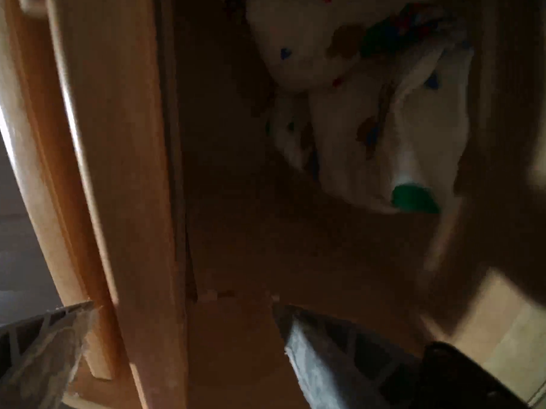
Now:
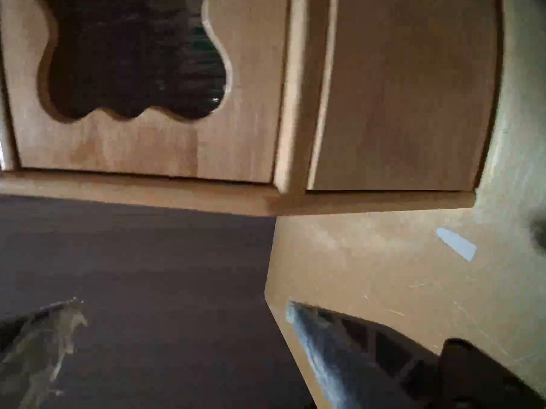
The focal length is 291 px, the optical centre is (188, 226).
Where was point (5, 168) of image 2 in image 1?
[93, 377]
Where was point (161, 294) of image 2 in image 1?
hidden
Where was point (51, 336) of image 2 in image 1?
on the gripper
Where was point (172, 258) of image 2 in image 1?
hidden
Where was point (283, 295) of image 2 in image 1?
hidden
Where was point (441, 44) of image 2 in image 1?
out of view
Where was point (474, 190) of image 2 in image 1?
out of view
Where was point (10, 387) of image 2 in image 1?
on the gripper
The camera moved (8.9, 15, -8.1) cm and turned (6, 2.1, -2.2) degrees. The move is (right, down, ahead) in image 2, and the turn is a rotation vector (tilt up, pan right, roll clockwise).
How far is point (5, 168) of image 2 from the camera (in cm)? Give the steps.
Same point in image 1: (93, 377)
Lens distortion: too large to triangulate
Depth ≈ 23.0 cm
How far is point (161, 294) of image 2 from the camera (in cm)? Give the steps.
Same point in image 1: hidden, so can't triangulate
Depth ≈ 131.4 cm
